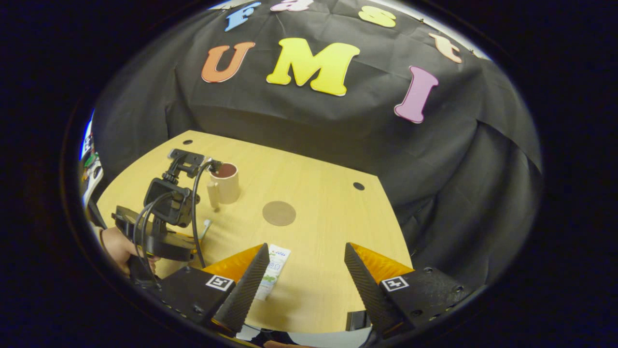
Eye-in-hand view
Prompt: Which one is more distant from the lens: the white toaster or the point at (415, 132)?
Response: can't see any white toaster

Prompt: Distance of the point at (284, 235) from the lens? In m, please.
Response: ~0.396 metres

Prompt: Is the cup at less than 0.83 metres from the camera?
Response: yep

